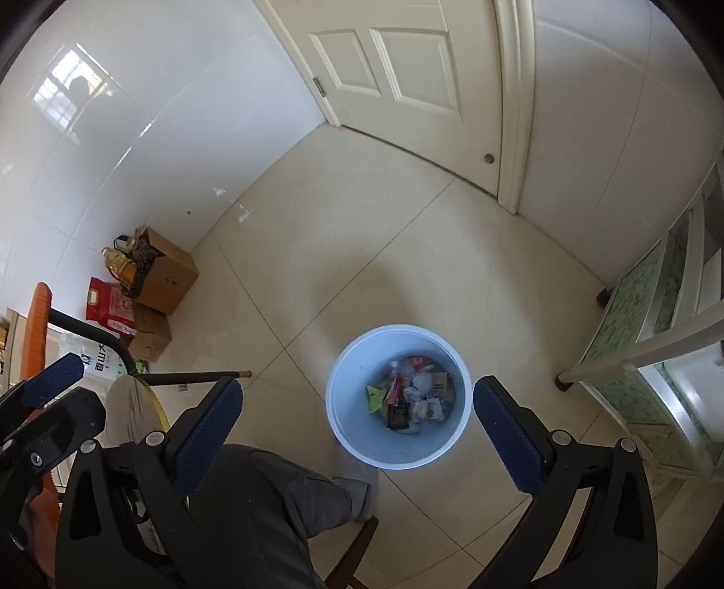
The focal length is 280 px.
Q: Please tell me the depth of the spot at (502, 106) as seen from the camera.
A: approx. 47.8 cm
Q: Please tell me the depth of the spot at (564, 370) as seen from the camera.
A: approx. 57.3 cm
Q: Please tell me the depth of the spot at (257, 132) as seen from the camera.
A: approx. 108.6 cm
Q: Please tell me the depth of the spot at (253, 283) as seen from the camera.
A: approx. 101.8 cm
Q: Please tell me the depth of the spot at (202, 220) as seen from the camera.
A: approx. 119.6 cm
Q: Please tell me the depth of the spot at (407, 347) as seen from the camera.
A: approx. 59.6 cm
